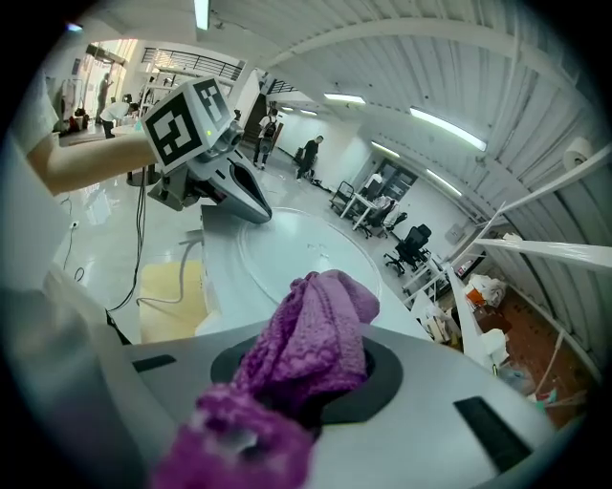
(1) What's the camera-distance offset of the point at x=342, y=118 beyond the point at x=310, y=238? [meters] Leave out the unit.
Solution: 3.89
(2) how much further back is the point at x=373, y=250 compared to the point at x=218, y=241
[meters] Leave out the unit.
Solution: 3.13
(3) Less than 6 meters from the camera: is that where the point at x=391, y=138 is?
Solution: yep
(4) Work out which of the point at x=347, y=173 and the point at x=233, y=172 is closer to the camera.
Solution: point at x=233, y=172
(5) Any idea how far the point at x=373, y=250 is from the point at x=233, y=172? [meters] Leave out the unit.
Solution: 3.53
